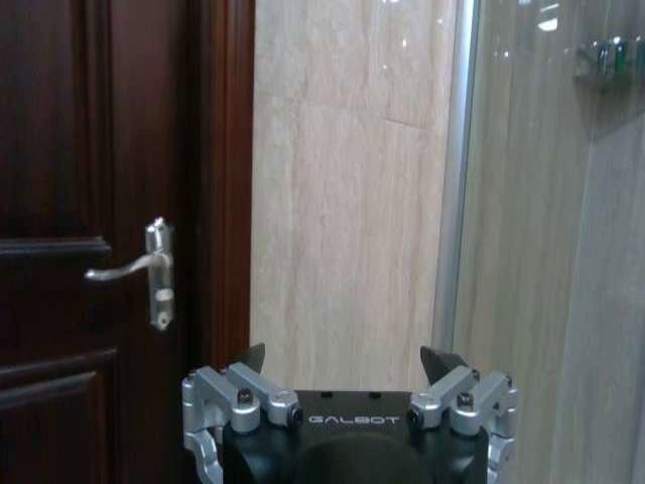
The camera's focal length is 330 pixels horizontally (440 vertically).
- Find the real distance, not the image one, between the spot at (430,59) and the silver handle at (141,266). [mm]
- Approximately 651 mm.
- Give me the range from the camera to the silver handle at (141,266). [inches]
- I'd say 21.6 in.
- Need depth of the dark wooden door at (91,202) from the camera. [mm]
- Roughly 510 mm from the viewpoint.
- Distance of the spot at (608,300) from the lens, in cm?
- 62.3 cm or so.
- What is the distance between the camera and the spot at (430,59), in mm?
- Maybe 720 mm.
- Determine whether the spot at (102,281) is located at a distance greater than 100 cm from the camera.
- No.
